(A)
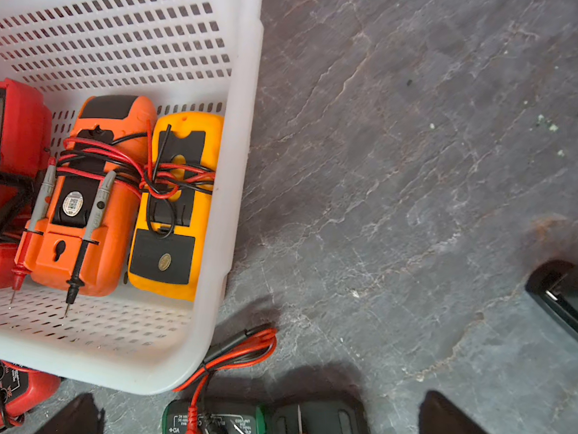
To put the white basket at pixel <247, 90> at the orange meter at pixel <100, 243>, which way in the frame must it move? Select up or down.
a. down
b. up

a.

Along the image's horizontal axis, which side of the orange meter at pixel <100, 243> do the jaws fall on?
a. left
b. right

b.

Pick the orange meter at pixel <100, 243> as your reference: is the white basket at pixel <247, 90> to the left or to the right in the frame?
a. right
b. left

a.

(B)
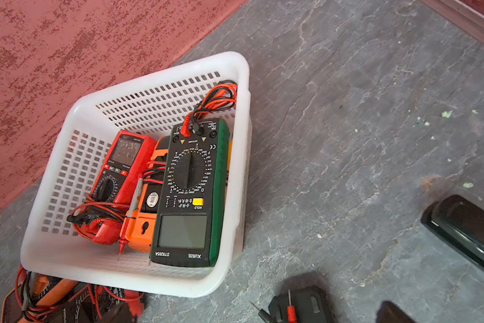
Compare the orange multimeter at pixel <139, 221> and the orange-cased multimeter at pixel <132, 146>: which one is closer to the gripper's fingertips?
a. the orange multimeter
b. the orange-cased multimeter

a.

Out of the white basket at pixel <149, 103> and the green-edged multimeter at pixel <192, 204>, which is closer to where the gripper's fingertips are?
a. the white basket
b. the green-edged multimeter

b.

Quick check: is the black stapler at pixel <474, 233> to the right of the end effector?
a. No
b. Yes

b.

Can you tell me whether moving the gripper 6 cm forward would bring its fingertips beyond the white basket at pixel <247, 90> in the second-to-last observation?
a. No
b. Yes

a.

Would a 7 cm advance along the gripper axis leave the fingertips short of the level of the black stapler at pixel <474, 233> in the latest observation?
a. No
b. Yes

b.

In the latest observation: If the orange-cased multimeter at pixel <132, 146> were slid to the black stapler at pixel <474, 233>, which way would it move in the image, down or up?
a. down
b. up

a.

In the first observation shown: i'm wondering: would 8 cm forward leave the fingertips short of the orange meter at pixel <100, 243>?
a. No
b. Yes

b.

